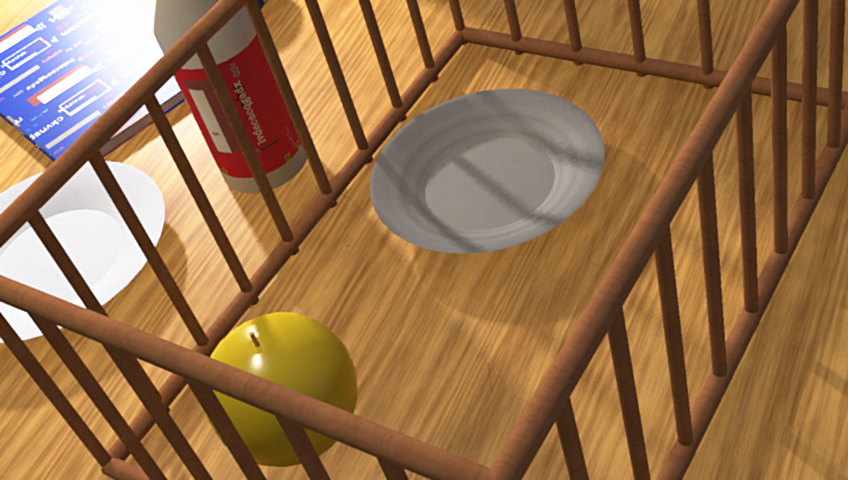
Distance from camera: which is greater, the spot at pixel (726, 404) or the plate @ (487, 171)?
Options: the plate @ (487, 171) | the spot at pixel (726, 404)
the plate @ (487, 171)
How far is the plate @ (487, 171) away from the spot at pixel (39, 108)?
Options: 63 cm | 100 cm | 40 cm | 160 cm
40 cm
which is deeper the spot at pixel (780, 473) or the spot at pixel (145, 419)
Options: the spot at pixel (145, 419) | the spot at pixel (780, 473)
the spot at pixel (145, 419)
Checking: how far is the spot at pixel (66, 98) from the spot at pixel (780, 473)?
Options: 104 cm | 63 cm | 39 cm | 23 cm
63 cm
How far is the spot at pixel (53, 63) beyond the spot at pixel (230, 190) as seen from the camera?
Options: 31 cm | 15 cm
15 cm
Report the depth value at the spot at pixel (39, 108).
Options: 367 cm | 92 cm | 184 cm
92 cm
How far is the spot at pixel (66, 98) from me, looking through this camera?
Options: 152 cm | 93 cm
93 cm
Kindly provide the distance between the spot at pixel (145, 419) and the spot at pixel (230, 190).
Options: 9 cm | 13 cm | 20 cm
20 cm
